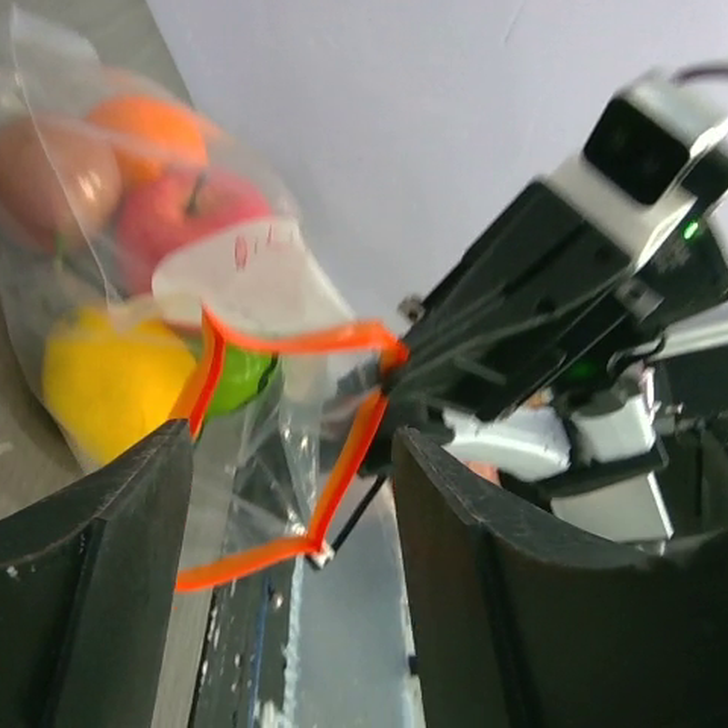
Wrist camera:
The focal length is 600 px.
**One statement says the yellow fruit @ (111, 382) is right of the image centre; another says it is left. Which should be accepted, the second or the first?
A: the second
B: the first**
A: the second

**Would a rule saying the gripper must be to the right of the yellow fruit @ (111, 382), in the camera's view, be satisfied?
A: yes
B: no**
A: yes

